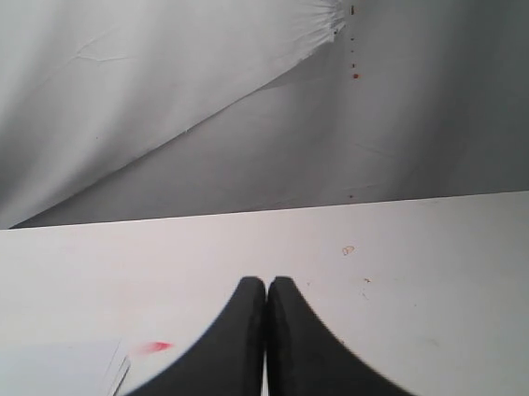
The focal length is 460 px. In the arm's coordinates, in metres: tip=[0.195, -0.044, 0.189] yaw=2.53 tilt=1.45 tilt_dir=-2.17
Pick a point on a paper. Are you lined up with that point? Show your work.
Paper: pixel (37, 393)
Spot straight below the gripper: below the image
Error right in the image: about -0.213 m
Error up in the image: about 0.189 m
Image right, in the arm's axes = (cos(yaw), sin(yaw)) = (cos(2.53), sin(2.53)) = (-0.819, 0.574)
Image up, in the arm's axes = (-sin(yaw), cos(yaw)) = (-0.574, -0.819)
Move = error right * image right + error up * image up = -0.213 * (-0.819, 0.574) + 0.189 * (-0.574, -0.819) = (0.066, -0.277) m
Goal = tip + move = (0.195, -0.044) + (0.066, -0.277) = (0.261, -0.321) m
Distance to move = sqrt(0.066^2 + (-0.277)^2) = 0.285 m
Lined up (within 0.02 m)? 0.285 >= 0.02, so no
